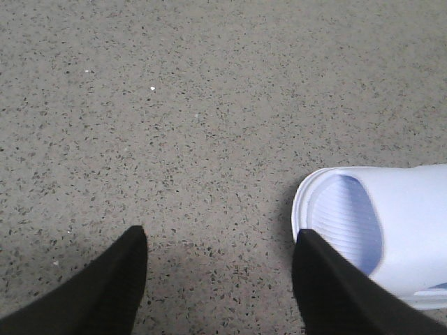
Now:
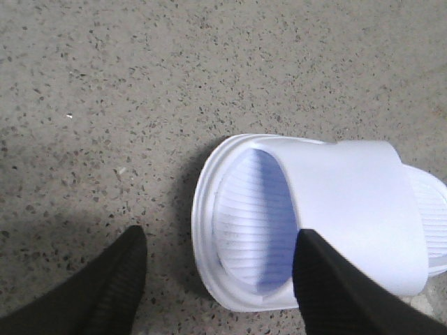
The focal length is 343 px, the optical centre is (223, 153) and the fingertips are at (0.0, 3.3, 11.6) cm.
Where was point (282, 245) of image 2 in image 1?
[373, 243]
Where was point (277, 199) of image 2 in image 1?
[364, 210]
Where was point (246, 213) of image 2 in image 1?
[337, 221]
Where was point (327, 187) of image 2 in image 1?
[405, 197]
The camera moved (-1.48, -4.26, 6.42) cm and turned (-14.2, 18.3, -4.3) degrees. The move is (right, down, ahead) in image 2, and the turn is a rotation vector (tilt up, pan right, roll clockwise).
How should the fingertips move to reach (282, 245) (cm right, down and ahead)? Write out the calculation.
Match in image 1: (373, 243)
Lens distortion: small
Corrected for the turn = (373, 243) rotated by (14.2, -18.3, 4.3) degrees = (249, 158)
Disparity in y = 158 - 245 = -87 px
Pixels from centre = 158 - 153 = 5 px
Depth = (focal length * move down - pixels from centre * move ahead) / disparity = (343 * (-4.26) - 5 * 6.42) / (-87) = (-1461.18 - 32.1) / (-87) = -1493.28 / (-87) = 17.2 cm
Right of the camera = (x - centre x) * depth / focal length = (282 - 223) * 17.2 / 343 = 3.0 cm
Down from the camera = (y - centre y) * depth / focal length = (245 - 153) * 17.2 / 343 = 4.6 cm
Offset = (right, down, depth) - fingertips = (3.0, 4.6, 17.2) - (0.0, 3.3, 11.6) = (3.0, 1.3, 5.6) cm
Between the fingers? no
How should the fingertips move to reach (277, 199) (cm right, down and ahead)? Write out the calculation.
Match in image 1: (364, 210)
Lens distortion: small
Corrected for the turn = (364, 210) rotated by (14.2, -18.3, 4.3) degrees = (245, 128)
Disparity in y = 128 - 199 = -71 px
Pixels from centre = 128 - 153 = -25 px
Depth = (focal length * move down - pixels from centre * move ahead) / disparity = (343 * (-4.26) - (-25) * 6.42) / (-71) = (-1461.18 - (-160.5)) / (-71) = -1300.68 / (-71) = 18.3 cm
Right of the camera = (x - centre x) * depth / focal length = (277 - 223) * 18.3 / 343 = 2.9 cm
Down from the camera = (y - centre y) * depth / focal length = (199 - 153) * 18.3 / 343 = 2.5 cm
Offset = (right, down, depth) - fingertips = (2.9, 2.5, 18.3) - (0.0, 3.3, 11.6) = (2.9, -0.8, 6.7) cm
Between the fingers? no
